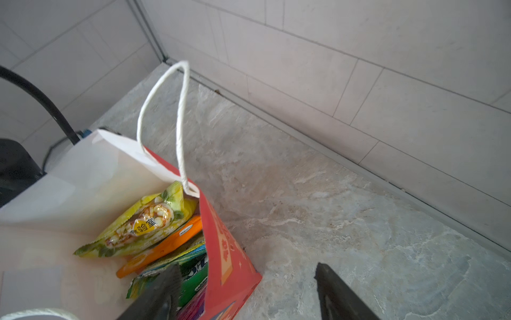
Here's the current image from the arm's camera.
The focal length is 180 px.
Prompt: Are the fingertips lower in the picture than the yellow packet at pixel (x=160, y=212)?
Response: Yes

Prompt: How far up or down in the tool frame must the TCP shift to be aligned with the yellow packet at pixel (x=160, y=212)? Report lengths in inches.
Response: Down: 3 inches

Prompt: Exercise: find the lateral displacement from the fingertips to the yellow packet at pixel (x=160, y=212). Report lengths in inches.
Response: Left: 5 inches

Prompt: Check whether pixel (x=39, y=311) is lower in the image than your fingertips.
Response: Yes

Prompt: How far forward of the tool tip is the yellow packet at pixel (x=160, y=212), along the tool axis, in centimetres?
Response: ~14 centimetres

